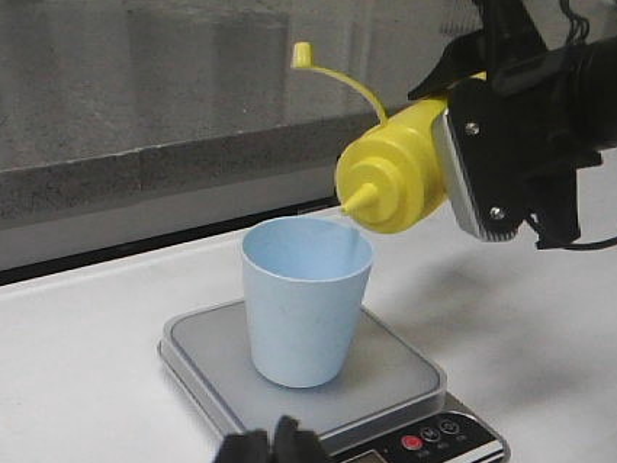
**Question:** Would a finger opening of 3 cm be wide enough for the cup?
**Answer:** No

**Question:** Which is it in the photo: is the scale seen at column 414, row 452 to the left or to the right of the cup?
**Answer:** Right

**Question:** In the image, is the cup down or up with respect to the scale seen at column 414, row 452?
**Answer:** Up

